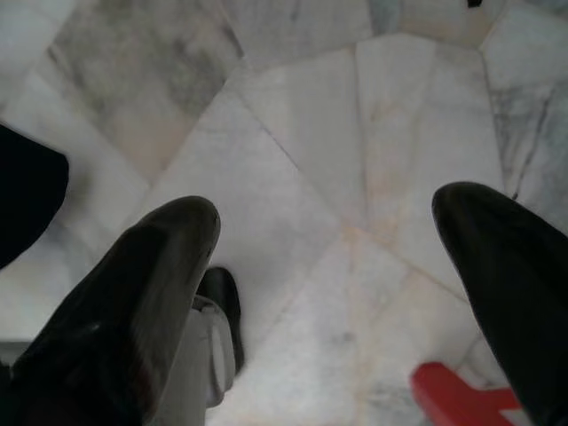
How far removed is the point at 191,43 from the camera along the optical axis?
64.2cm

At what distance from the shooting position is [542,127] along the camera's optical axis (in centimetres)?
64.5

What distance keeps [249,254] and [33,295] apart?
39.8cm

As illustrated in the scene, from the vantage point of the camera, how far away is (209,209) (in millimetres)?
107

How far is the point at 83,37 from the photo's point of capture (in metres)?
0.643

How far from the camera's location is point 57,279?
2.116ft

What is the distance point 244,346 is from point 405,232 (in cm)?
35.3

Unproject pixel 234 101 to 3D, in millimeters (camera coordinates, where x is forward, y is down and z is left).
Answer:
(643, -193, 88)

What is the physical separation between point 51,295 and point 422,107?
74.9 cm

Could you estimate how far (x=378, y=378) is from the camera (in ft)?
2.127

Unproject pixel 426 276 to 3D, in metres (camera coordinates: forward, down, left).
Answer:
(0.644, 0.120, -0.255)

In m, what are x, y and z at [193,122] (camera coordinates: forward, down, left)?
(0.643, -0.156, 0.161)

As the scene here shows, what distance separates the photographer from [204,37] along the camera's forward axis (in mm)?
642

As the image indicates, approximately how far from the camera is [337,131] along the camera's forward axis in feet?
2.118

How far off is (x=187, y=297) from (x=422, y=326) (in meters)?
0.655

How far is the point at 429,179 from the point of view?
646 mm

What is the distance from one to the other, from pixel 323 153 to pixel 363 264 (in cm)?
21.0

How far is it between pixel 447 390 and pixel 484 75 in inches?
21.31
